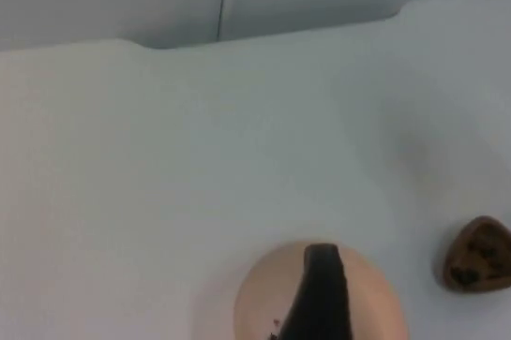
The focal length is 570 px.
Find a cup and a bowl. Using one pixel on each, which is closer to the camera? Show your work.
Cup: pixel (486, 254), depth ≈ 60.2 cm
Bowl: pixel (383, 306), depth ≈ 49.5 cm
Depths: 49.5 < 60.2
Closer: bowl
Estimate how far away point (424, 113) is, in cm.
72.1
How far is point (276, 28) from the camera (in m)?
0.790
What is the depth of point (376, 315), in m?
0.501
